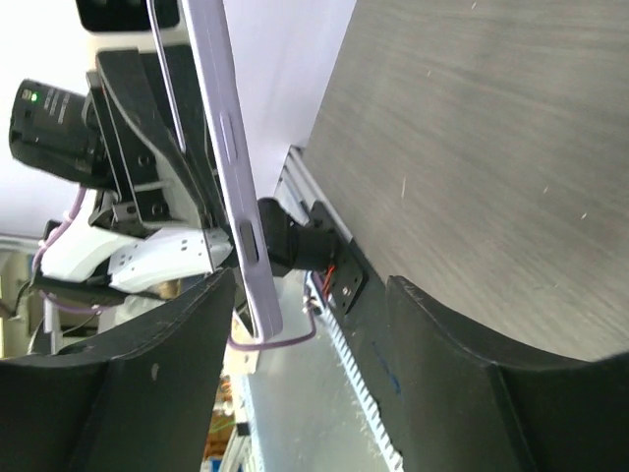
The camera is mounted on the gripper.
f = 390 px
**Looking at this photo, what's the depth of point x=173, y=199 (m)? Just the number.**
0.212

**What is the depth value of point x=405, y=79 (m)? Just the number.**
0.453

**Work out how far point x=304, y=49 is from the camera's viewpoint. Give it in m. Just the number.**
0.680

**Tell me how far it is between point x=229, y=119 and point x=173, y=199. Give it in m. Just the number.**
0.099

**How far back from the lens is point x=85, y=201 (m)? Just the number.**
0.406

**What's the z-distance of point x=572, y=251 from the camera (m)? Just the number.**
0.253

